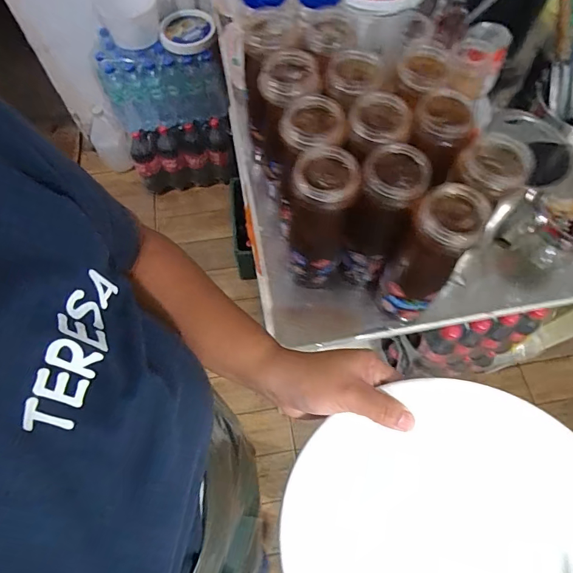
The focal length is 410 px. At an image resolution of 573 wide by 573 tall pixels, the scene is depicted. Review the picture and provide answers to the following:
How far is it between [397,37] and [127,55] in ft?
3.026

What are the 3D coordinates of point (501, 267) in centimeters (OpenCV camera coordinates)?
(37.8, -3.4, 73.2)

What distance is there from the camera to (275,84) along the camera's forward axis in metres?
0.528

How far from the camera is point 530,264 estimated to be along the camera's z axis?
0.718 meters

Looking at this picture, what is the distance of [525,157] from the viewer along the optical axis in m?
0.486

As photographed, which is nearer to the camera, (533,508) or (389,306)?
(533,508)

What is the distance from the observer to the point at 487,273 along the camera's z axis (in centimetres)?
73.9

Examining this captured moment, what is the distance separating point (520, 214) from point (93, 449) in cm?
67.1

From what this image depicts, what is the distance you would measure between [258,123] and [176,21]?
33.68 inches

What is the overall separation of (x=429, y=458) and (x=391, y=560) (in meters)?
0.089

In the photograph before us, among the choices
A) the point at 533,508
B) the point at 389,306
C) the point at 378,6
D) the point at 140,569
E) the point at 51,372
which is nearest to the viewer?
the point at 51,372

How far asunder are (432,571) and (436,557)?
11 millimetres

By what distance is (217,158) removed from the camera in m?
1.578

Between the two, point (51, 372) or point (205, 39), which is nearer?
point (51, 372)

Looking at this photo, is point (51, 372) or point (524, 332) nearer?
point (51, 372)

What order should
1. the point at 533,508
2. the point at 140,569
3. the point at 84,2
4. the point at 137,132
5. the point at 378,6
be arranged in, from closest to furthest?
the point at 140,569 → the point at 533,508 → the point at 378,6 → the point at 84,2 → the point at 137,132

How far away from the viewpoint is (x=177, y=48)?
127.5 centimetres

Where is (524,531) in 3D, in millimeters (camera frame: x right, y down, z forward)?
(178, 184, 314)

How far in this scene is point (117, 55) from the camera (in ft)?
4.208

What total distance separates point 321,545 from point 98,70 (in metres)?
1.458

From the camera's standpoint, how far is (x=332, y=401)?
0.327 meters

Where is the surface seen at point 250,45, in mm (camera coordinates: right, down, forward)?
(-51, -338, 576)

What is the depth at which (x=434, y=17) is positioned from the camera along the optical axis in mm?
702
